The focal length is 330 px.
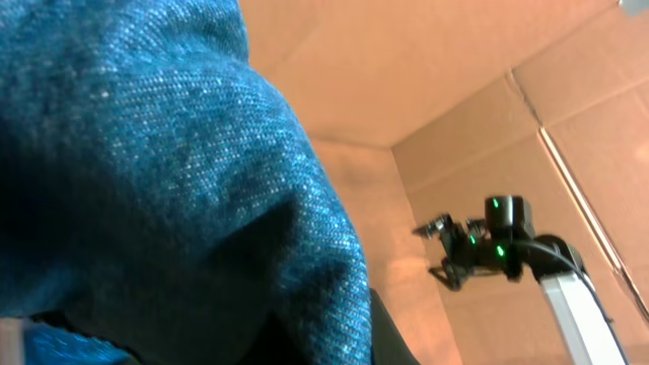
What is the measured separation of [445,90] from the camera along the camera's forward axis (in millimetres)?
922

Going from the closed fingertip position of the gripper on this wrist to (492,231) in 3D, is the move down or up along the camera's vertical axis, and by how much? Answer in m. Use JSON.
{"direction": "down", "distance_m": 0.050}

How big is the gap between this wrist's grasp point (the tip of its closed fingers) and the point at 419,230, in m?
0.604

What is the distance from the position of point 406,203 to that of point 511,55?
0.545 meters

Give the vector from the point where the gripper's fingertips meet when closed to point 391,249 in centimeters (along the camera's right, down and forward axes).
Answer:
(19.7, 16.5, 88.9)

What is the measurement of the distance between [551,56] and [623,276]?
59.0 cm

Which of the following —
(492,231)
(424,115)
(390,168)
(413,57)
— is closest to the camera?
(492,231)

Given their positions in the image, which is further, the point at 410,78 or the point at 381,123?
the point at 381,123

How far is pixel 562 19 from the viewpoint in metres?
0.787

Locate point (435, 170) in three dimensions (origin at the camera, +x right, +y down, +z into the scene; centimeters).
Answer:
(37.0, -4.2, 111.2)

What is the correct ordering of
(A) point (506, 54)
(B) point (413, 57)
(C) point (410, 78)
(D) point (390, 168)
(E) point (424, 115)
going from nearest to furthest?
(B) point (413, 57), (C) point (410, 78), (A) point (506, 54), (E) point (424, 115), (D) point (390, 168)

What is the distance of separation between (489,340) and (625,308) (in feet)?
1.141

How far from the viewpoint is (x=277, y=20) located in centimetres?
48.0

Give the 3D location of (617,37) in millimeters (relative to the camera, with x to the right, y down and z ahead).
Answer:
(714, -359, 800)

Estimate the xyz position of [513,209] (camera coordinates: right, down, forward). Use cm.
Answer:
(32.3, 4.5, 56.5)

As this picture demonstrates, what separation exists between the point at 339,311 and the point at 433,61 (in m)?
0.782

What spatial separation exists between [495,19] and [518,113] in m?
0.359

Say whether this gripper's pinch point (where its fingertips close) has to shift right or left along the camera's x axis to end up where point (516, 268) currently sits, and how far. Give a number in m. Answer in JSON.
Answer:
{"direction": "right", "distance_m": 0.310}

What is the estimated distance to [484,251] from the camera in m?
0.568

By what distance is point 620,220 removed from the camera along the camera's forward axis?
2.600 feet

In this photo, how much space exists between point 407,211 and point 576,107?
557 mm

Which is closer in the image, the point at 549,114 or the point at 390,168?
the point at 549,114

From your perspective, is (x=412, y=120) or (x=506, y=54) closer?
(x=506, y=54)

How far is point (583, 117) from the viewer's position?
2.777 ft

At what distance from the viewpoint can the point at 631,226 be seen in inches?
30.63

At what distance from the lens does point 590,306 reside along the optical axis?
462 mm

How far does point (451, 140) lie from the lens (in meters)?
1.074
